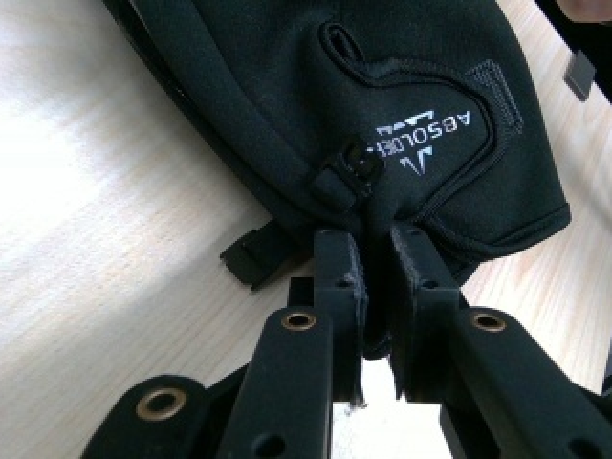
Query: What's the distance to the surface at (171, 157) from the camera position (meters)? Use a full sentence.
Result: The camera is separated from the surface at (171, 157) by 0.120 meters.
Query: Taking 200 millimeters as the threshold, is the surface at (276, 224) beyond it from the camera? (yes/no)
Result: no
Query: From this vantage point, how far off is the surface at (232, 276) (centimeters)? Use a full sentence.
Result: The range from the camera to the surface at (232, 276) is 11.7 centimeters.
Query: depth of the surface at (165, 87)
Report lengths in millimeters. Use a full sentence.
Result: From the lens, the surface at (165, 87) is about 113 millimeters away.
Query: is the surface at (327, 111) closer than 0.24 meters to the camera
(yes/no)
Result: yes
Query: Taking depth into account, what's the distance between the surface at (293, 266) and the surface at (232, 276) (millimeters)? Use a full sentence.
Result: Taking depth into account, the surface at (293, 266) and the surface at (232, 276) are 20 millimeters apart.
